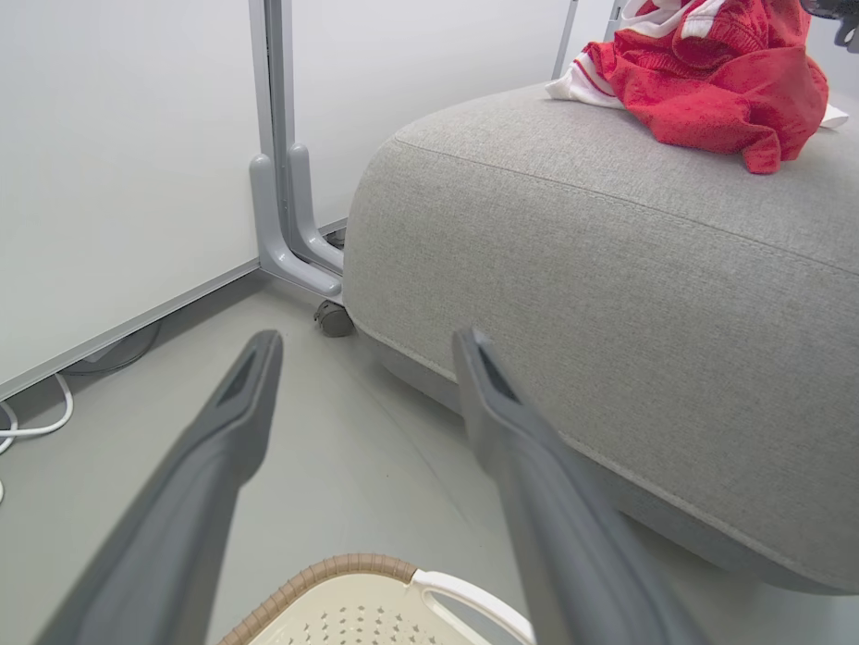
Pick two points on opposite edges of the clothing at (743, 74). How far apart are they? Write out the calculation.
True size ≈ 18.4 cm
Edges: (615, 32), (826, 102)
Size in the image = √((826 - 615)² + (102 - 32)²) = 222 px
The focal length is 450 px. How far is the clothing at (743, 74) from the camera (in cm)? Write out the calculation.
Depth = focal length · true size / size in the image = 450 · 18.4 / 222 = 37.3 cm
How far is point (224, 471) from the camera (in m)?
0.074
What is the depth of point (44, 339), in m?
0.510
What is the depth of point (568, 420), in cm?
40.2
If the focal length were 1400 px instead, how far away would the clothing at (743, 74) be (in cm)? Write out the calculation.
Depth = focal length · true size / size in the image = 1400 · 18.4 / 222 = 116.0 cm
